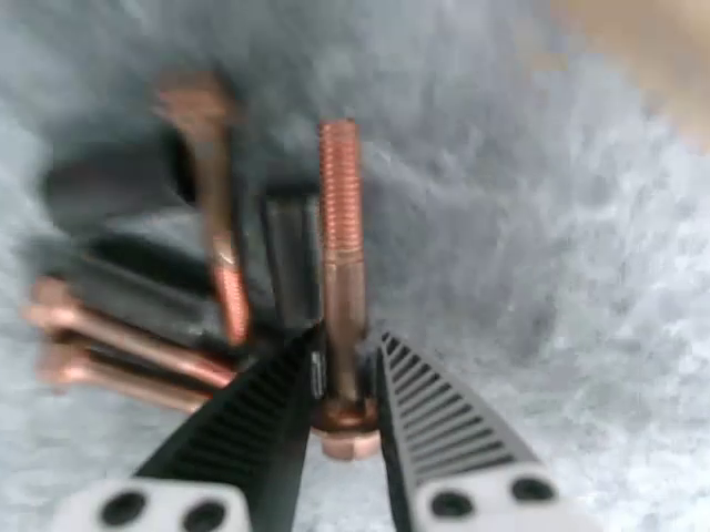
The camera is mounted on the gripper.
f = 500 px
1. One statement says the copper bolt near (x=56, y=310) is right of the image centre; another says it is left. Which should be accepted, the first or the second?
the second
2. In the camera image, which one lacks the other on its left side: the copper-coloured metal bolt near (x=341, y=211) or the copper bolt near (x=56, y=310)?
the copper bolt
